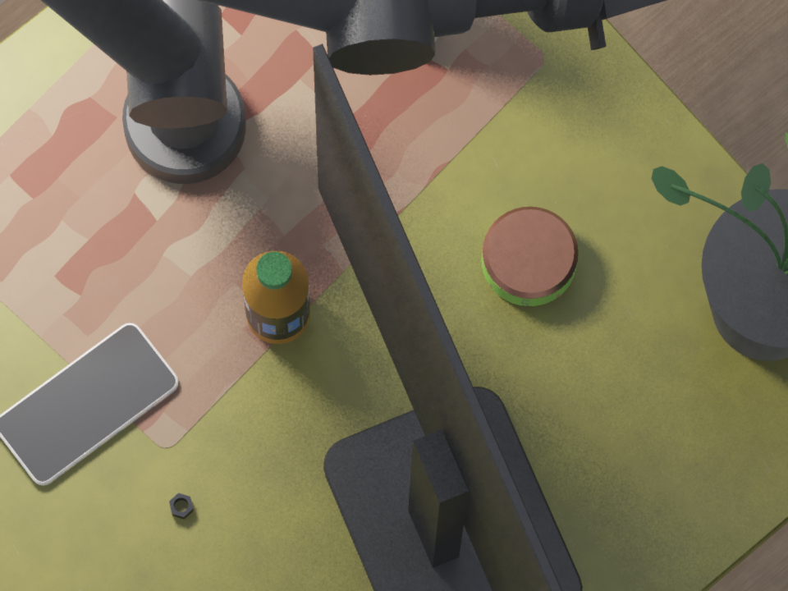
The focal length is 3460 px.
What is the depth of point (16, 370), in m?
3.065
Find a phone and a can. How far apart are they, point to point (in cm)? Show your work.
Phone: pixel (86, 404), depth ≈ 304.9 cm
Can: pixel (529, 256), depth ≈ 306.2 cm
Difference in the image plane ≈ 41.2 cm
Depth difference = 306.2 - 304.9 = 1.3 cm
Total distance = sqrt(difference in the image plane^2 + depth difference^2) = sqrt(41.2^2 + 1.3^2) = 41.2 cm
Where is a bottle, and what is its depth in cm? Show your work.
Pixel: (276, 296)
Opposite edges: (244, 299), (308, 294)
Apparent span = sqrt((308 - 244)^2 + (299 - 294)^2) = 64 px
Real span ≈ 5.6 cm
Distance from the camera = focal length * real span / apparent span = 3460 * 5.6 / 64 = 302.8 cm
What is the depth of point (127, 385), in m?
3.054
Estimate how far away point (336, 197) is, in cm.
286.0
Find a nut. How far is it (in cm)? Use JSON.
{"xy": [178, 498], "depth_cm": 302.7}
